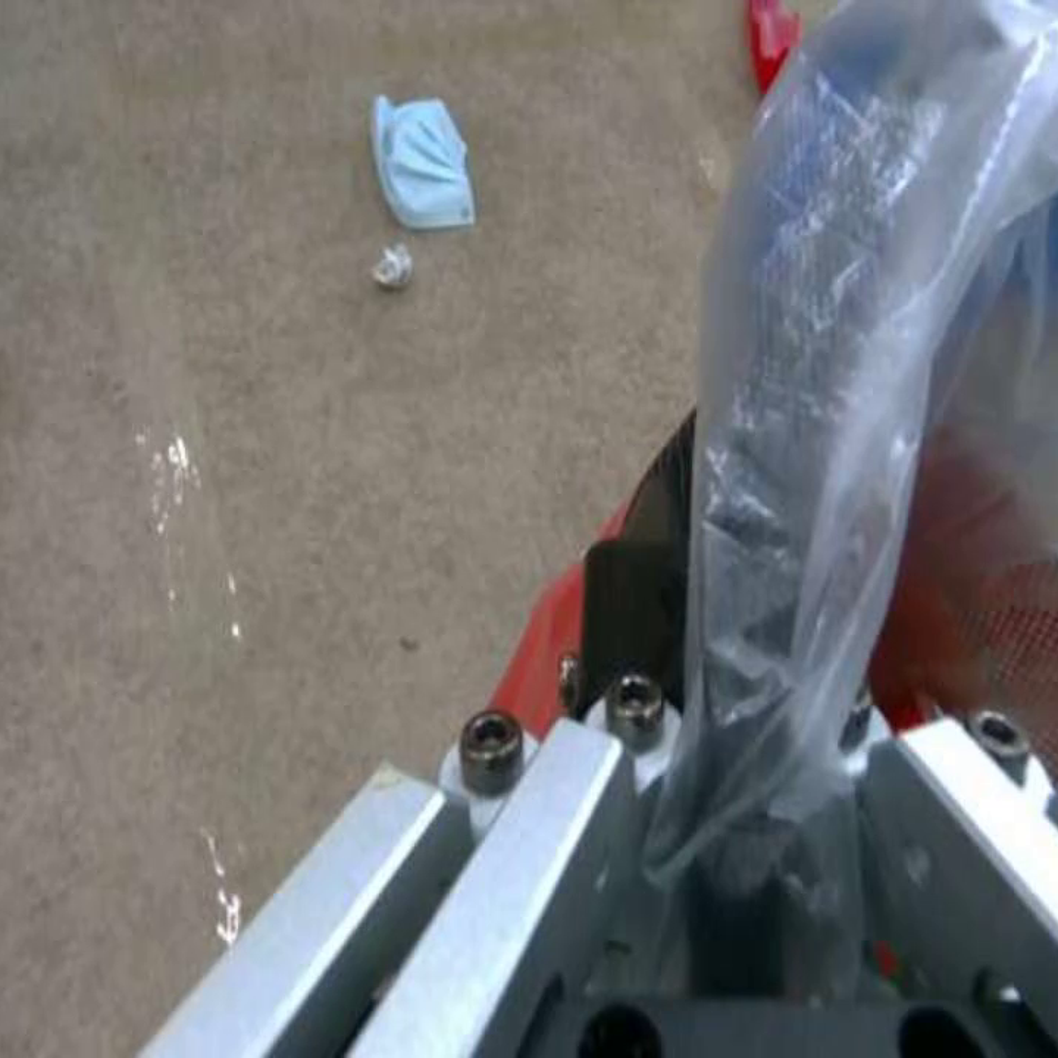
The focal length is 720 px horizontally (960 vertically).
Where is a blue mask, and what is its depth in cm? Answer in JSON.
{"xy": [418, 149], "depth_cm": 63.0}
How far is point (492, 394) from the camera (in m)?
0.583
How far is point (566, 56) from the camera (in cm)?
78.6
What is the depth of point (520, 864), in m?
0.075
